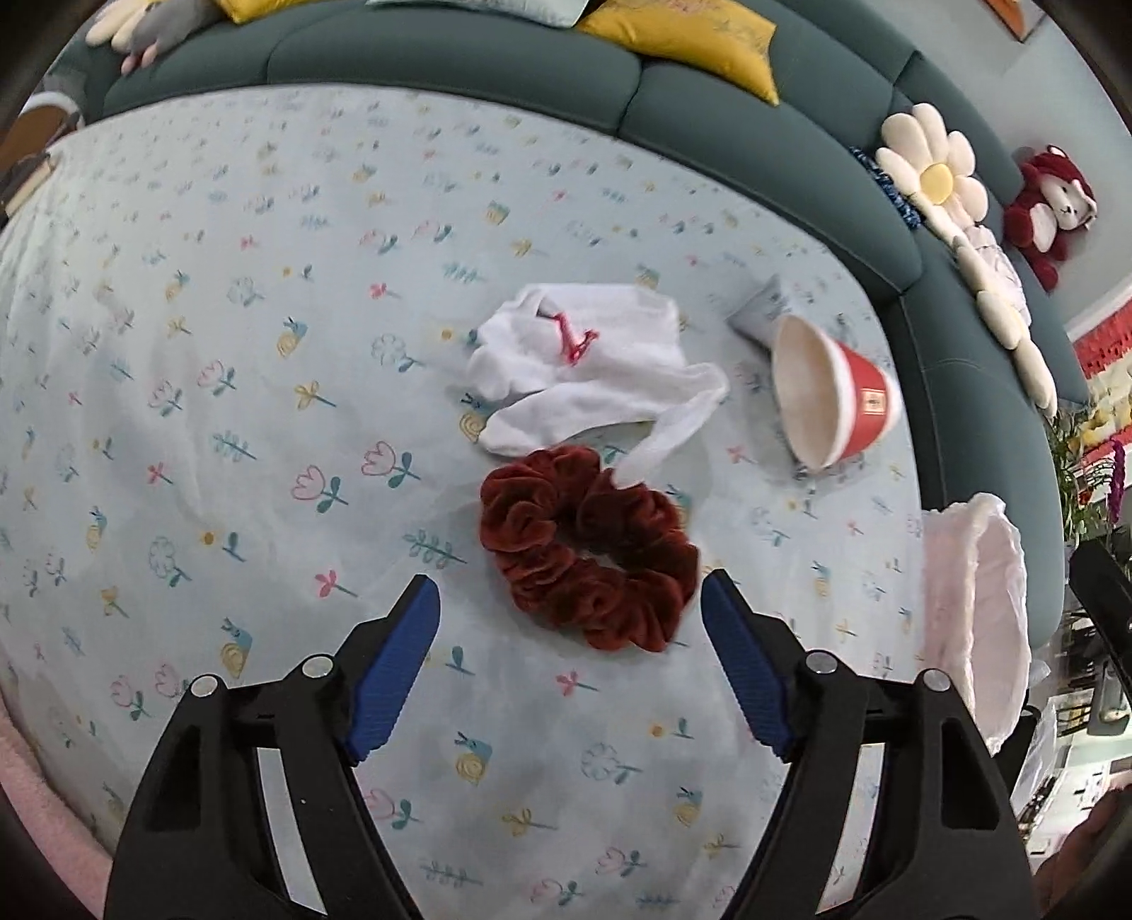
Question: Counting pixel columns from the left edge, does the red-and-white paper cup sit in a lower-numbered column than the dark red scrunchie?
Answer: No

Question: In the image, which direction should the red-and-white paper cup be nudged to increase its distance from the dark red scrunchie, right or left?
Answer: Right

